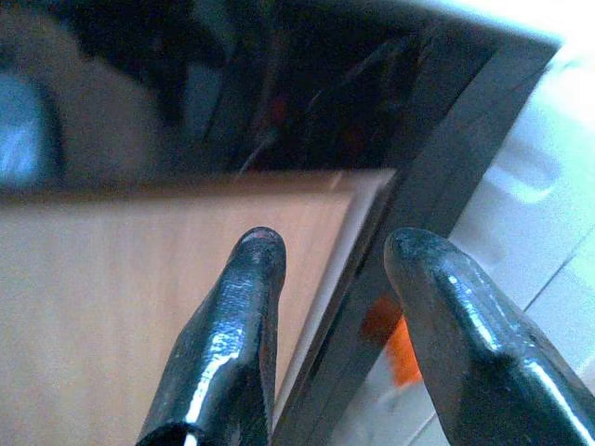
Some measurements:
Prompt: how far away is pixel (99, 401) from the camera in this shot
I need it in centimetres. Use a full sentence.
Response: In this image, the depth of pixel (99, 401) is roughly 32.2 cm.

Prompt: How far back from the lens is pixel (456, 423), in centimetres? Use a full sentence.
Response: The distance between the lens and pixel (456, 423) is 6.8 cm.

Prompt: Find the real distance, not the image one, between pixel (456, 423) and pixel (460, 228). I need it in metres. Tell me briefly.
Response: Straight-line distance, pixel (456, 423) to pixel (460, 228): 0.330 m.

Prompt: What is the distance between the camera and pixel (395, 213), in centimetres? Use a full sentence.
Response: Relative to the camera, pixel (395, 213) sits at a depth of 28.1 cm.

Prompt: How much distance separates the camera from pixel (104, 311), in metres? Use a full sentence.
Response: From the lens, pixel (104, 311) is about 0.255 m away.

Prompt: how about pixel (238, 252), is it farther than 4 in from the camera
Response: no

